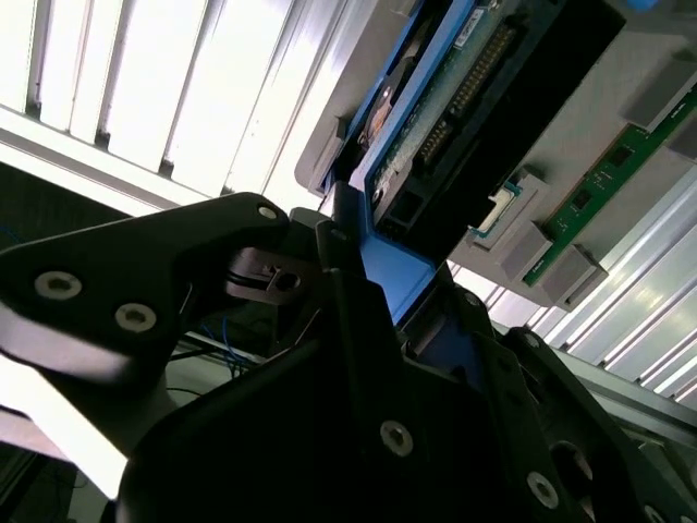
Identify the one closer to the camera: point (19, 191) or point (241, 235).
Point (241, 235)
In this picture, how far from the camera is point (396, 362)?
7.8cm
What's the length of the vector from point (407, 253) to point (198, 51)?
18.9cm
For point (198, 51) and point (407, 253), which is farther from the camera?
Point (198, 51)
Please determine how far apart point (19, 191) and point (404, 323) are.
140.3cm
